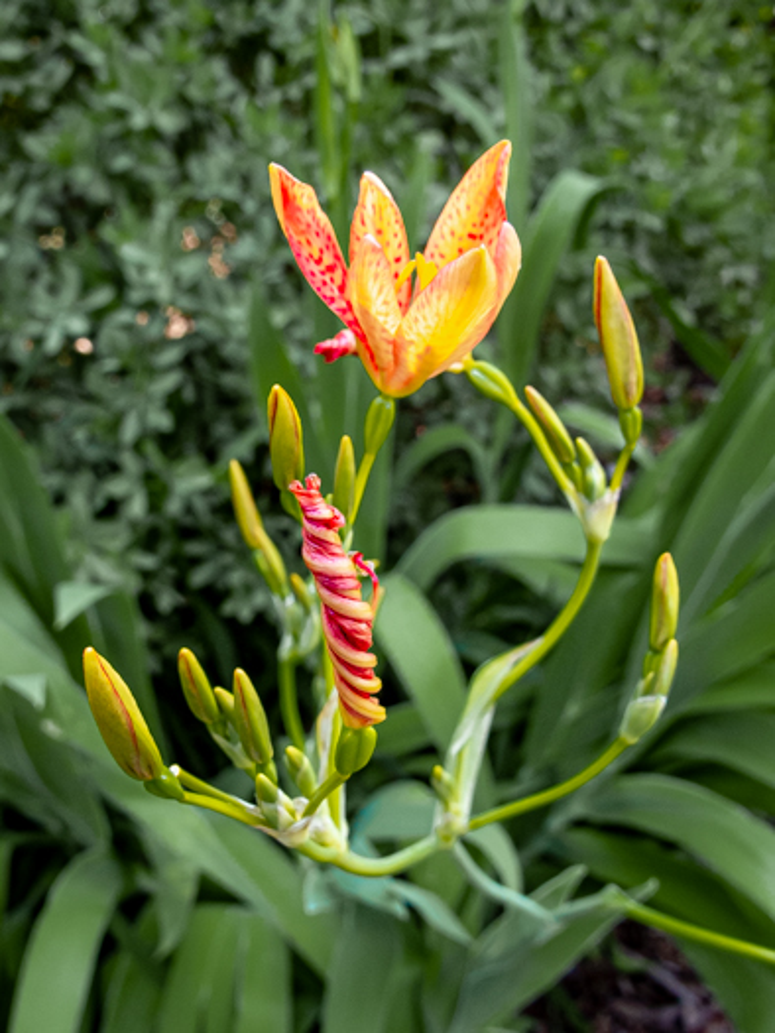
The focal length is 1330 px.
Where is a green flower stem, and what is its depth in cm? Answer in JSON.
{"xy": [551, 791], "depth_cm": 20.9}
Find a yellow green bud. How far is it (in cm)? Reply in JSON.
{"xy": [616, 339], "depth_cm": 20.1}
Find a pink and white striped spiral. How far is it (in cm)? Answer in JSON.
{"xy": [341, 605], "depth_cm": 16.6}
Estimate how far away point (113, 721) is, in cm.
17.8
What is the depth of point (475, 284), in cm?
17.9
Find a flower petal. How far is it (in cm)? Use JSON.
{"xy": [311, 243], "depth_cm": 19.1}
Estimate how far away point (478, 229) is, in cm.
20.0
